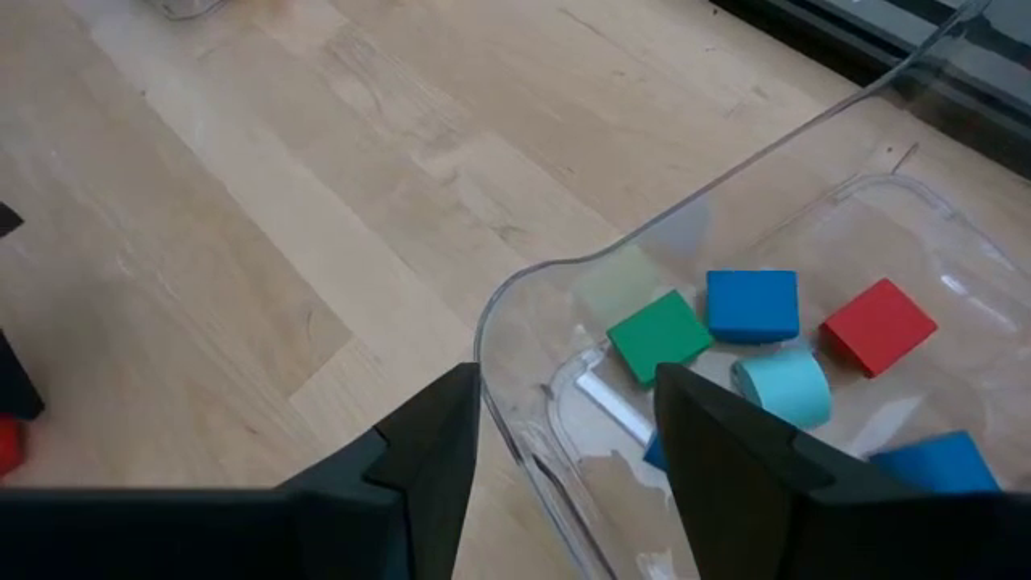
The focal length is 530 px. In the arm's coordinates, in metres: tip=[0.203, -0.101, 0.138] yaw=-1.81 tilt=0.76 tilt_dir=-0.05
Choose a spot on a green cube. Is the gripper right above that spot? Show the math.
Green cube: pixel (664, 335)
Going straight down, the gripper lands at: (598, 449)
Offset right in the image ≈ 0.033 m
Offset up in the image ≈ 0.046 m
Image right, in the arm's axes = (cos(yaw), sin(yaw)) = (cos(-1.81), sin(-1.81)) = (-0.237, -0.972)
Image up, in the arm's axes = (-sin(yaw), cos(yaw)) = (0.972, -0.237)
Move = offset right × image right + offset up × image up = 0.033 × (-0.237, -0.972) + 0.046 × (0.972, -0.237) = (0.037, -0.043) m
New position = tip + move = (0.203, -0.101) + (0.037, -0.043) = (0.240, -0.144) m
Length of the move = √(0.037² + (-0.043)²) = 0.057 m
Lined up (within 0.02 m)? 0.057 ≥ 0.02, so no
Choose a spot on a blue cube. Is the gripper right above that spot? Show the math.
Blue cube: pixel (753, 295)
Going straight down, the gripper lands at: (598, 449)
Offset right in the image ≈ 0.073 m
Offset up in the image ≈ 0.063 m
Image right, in the arm's axes = (cos(yaw), sin(yaw)) = (cos(-1.81), sin(-1.81)) = (-0.237, -0.972)
Image up, in the arm's axes = (-sin(yaw), cos(yaw)) = (0.972, -0.237)
Move = offset right × image right + offset up × image up = 0.073 × (-0.237, -0.972) + 0.063 × (0.972, -0.237) = (0.044, -0.086) m
New position = tip + move = (0.203, -0.101) + (0.044, -0.086) = (0.247, -0.187) m
Length of the move = √(0.044² + (-0.086)²) = 0.097 m
Lined up (within 0.02 m)? 0.097 ≥ 0.02, so no
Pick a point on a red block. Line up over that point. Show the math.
Red block: pixel (881, 324)
Going straight down, the gripper lands at: (598, 449)
Offset right in the image ≈ 0.125 m
Offset up in the image ≈ 0.048 m
Image right, in the arm's axes = (cos(yaw), sin(yaw)) = (cos(-1.81), sin(-1.81)) = (-0.237, -0.972)
Image up, in the arm's axes = (-sin(yaw), cos(yaw)) = (0.972, -0.237)
Move = offset right × image right + offset up × image up = 0.125 × (-0.237, -0.972) + 0.048 × (0.972, -0.237) = (0.017, -0.133) m
New position = tip + move = (0.203, -0.101) + (0.017, -0.133) = (0.220, -0.234) m
Length of the move = √(0.017² + (-0.133)²) = 0.134 m
Lined up already (within 0.02 m)? 0.134 ≥ 0.02, so no
